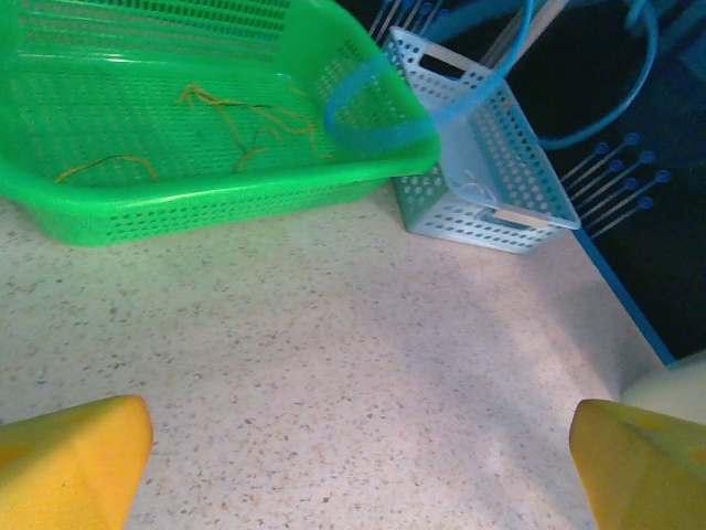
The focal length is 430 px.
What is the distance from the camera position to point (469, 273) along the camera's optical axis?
494mm

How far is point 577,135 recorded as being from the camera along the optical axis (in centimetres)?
71.4

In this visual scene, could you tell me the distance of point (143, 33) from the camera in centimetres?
40.2

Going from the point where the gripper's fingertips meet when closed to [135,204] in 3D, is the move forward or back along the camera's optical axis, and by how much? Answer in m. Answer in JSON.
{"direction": "forward", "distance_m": 0.138}

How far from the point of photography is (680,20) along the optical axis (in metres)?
0.588

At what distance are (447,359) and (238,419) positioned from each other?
0.204 metres

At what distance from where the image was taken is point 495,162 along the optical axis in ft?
2.078

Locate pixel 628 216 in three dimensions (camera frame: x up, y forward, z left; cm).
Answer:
(7.4, 66.4, -42.9)

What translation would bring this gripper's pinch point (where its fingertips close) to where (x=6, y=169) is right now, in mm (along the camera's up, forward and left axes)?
(80, 113, 169)

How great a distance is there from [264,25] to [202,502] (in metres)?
0.455

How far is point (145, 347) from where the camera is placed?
28.6 cm

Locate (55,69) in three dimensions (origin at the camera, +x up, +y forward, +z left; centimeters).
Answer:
(16.8, 36.5, 25.5)

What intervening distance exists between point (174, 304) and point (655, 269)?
67.2 centimetres

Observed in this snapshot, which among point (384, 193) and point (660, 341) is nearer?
point (384, 193)

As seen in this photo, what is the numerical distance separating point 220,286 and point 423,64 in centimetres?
46.6

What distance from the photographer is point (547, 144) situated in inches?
29.82

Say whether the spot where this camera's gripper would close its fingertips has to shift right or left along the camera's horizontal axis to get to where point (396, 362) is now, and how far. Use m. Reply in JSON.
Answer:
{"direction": "right", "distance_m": 0.037}

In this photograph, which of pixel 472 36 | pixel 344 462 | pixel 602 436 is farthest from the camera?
pixel 472 36

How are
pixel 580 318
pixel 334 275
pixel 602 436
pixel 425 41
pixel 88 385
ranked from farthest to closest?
pixel 425 41 → pixel 580 318 → pixel 334 275 → pixel 88 385 → pixel 602 436

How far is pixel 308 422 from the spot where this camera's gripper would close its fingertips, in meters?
0.234

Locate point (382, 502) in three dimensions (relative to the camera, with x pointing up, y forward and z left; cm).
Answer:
(-17.0, 30.4, -2.1)

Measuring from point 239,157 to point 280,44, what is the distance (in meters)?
0.171

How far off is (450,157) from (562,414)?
0.359 m

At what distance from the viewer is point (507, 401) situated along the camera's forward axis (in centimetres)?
41.5

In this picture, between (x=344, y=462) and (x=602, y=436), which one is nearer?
(x=602, y=436)

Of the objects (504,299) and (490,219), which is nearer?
(490,219)

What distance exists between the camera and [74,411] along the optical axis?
0.083 meters
